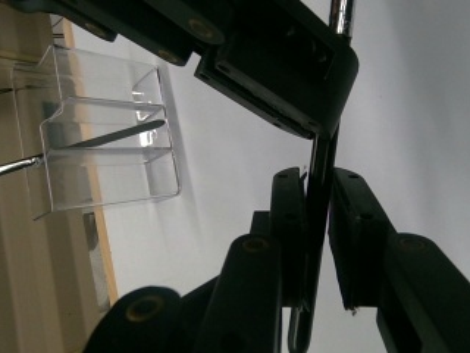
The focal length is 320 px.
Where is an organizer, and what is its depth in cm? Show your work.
Position in the image: (88, 94)
Edges: (83, 52), (106, 203)
Apparent size = sqrt((106 - 83)**2 + (203 - 52)**2) = 153 px
True size ~ 12.4 cm
Depth = focal length * true size / apparent size = 320 * 12.4 / 153 = 25.9 cm
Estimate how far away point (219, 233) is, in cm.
26.4
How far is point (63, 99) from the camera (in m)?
0.236
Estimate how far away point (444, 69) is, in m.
0.146
